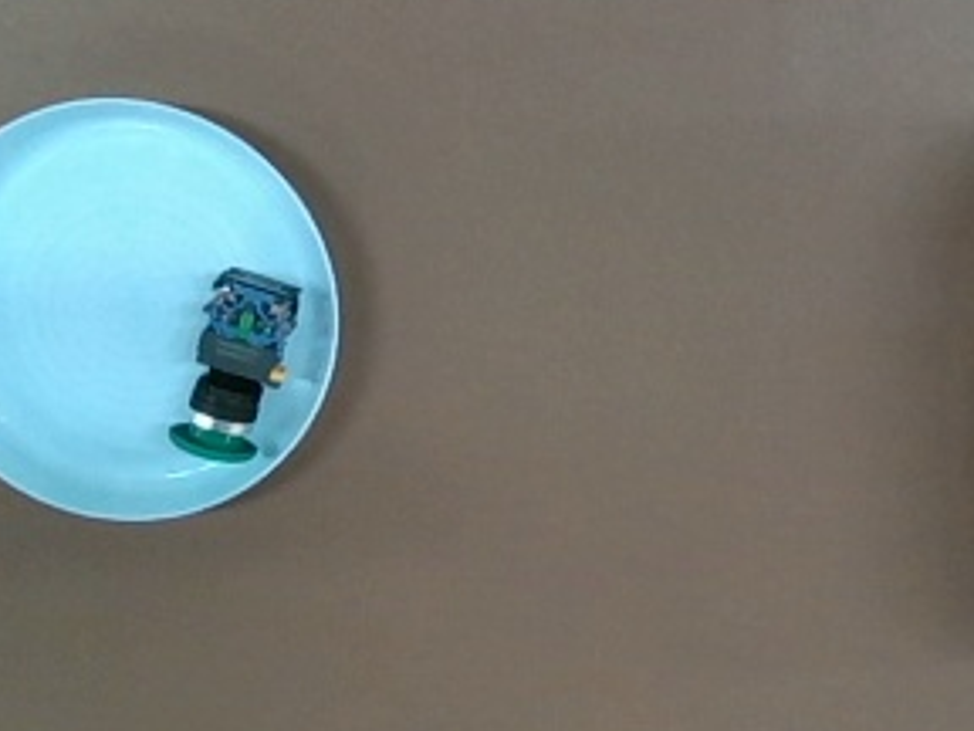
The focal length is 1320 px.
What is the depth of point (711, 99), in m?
0.567
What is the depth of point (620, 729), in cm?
61.8
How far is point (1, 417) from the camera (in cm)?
57.9
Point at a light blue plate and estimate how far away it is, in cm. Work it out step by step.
Location: (76, 241)
Edges: (121, 99), (121, 519)
Size in the image = 519 - 99 = 420 px
Real size: about 18.3 cm
Depth = focal length * real size / size in the image = 1320 * 18.3 / 420 = 57.5 cm
